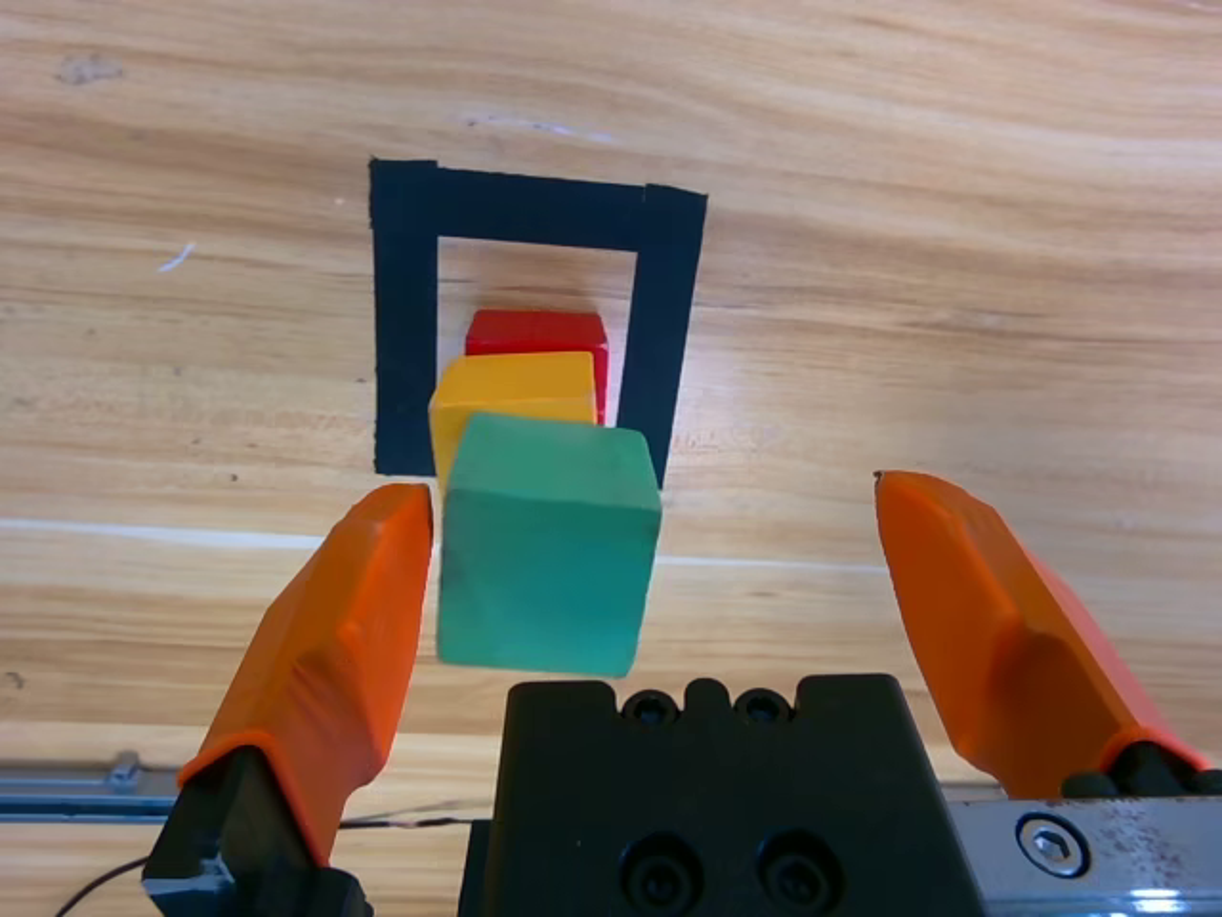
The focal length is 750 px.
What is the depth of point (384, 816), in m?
0.329
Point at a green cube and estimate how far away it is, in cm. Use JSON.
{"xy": [554, 505], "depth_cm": 13.7}
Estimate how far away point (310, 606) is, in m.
0.098
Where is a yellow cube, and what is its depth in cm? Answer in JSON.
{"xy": [545, 386], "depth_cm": 18.1}
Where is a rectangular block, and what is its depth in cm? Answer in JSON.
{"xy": [499, 333], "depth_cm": 21.7}
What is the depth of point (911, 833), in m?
0.065
